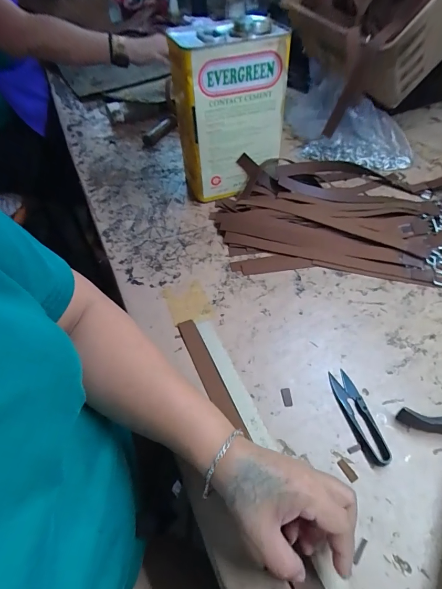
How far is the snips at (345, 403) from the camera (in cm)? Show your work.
Edge pixels: (329, 371), (378, 466)
Physical span ≈ 10.8 cm
Apparent span = √((378 − 329)² + (466 − 371)²) = 107 px
Focal length ≈ 330 px
Distance from the camera = focal length × physical span ÷ apparent span = 330 × 10.8 ÷ 107 = 33.3 cm
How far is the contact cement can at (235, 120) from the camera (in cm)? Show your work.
Edge pixels: (228, 20), (228, 197)
Physical span ≈ 29.5 cm
Apparent span = 197 − 20 = 177 px
Distance from the camera = focal length × physical span ÷ apparent span = 330 × 29.5 ÷ 177 = 55.0 cm
